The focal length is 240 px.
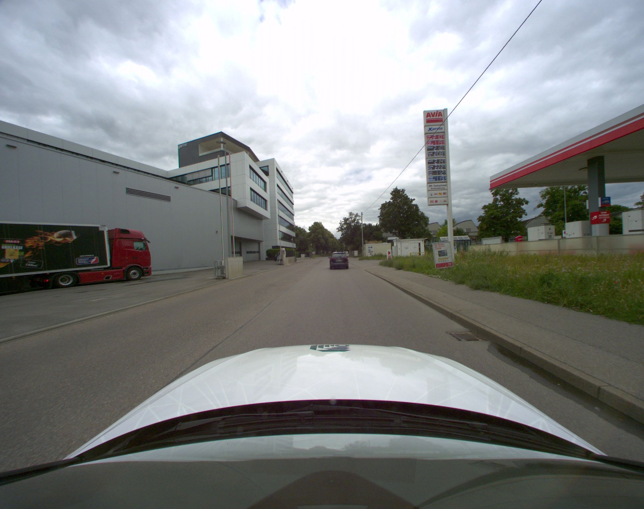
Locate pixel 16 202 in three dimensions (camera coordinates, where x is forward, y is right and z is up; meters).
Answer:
(15.58, -20.08, 3.24)

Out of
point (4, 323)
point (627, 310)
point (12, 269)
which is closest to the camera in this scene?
point (627, 310)

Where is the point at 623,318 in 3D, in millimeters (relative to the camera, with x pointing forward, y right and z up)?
(4045, 4976, -1084)

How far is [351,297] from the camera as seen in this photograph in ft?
26.8

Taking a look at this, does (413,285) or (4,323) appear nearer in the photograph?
(4,323)

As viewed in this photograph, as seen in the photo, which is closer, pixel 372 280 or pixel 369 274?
pixel 372 280

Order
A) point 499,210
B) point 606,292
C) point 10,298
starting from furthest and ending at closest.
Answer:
point 499,210
point 10,298
point 606,292

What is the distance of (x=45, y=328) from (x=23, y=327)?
69cm

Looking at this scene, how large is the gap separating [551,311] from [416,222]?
46734 millimetres

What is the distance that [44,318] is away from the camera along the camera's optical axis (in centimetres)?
639

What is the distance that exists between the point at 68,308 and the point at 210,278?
9.25 meters

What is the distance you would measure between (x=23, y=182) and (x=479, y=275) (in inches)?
1063

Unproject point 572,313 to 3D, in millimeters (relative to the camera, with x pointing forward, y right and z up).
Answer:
(4589, 4681, -1142)

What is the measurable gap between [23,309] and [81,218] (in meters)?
14.6

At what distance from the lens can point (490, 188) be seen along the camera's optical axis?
51.2 feet

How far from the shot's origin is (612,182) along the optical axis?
15345mm

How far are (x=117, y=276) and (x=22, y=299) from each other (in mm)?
6498

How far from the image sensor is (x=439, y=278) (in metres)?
10.5

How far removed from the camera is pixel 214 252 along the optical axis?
98.5 ft

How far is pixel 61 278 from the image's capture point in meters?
14.7

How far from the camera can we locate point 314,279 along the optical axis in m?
14.5

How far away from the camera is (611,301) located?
456cm

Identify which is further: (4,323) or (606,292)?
(4,323)
